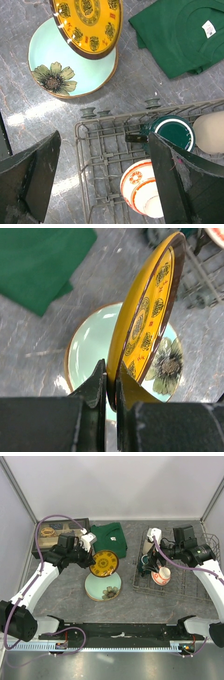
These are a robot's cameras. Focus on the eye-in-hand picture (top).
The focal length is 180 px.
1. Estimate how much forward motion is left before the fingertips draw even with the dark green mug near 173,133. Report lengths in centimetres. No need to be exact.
about 9 centimetres
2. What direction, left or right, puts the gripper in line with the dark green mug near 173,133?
right
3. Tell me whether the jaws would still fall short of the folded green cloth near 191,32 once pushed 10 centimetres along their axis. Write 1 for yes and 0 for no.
1
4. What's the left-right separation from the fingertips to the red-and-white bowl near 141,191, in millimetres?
right by 62 millimetres
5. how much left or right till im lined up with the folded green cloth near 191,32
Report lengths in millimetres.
right by 200 millimetres
